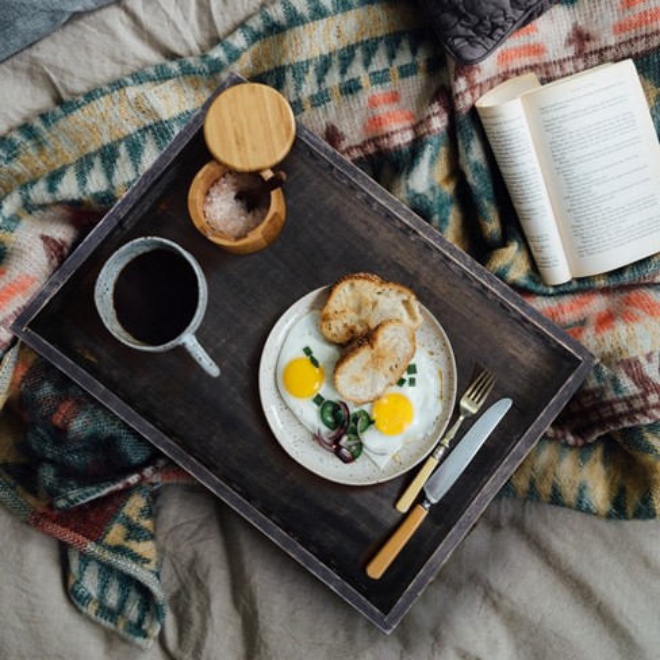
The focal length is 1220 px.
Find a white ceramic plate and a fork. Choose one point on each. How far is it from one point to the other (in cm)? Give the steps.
White ceramic plate: pixel (302, 434), depth: about 113.9 cm
Fork: pixel (442, 445), depth: about 113.3 cm
Offset across the image: about 13.1 cm
Depth offset = 113.9 - 113.3 = 0.6 cm
Distance = sqrt(offset across the image^2 + depth offset^2) = sqrt(13.1^2 + 0.6^2) = 13.1 cm
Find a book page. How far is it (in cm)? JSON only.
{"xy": [522, 175], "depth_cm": 121.0}
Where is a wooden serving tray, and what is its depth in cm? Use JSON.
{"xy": [237, 344], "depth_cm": 115.2}
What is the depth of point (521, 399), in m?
1.148
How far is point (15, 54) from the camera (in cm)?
123.6
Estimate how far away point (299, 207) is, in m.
1.161
